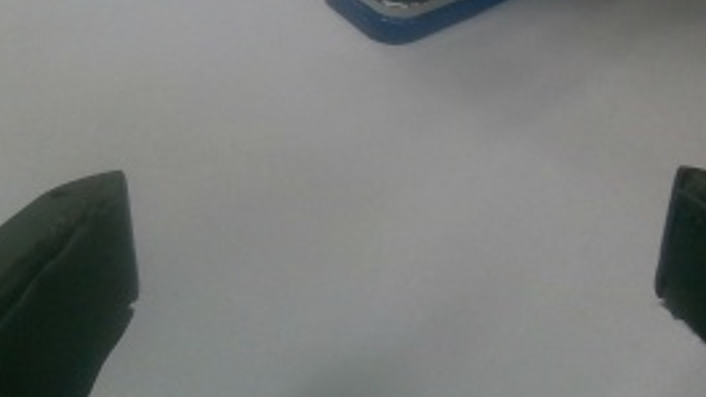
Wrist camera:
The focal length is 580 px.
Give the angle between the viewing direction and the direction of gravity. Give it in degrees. 40°.
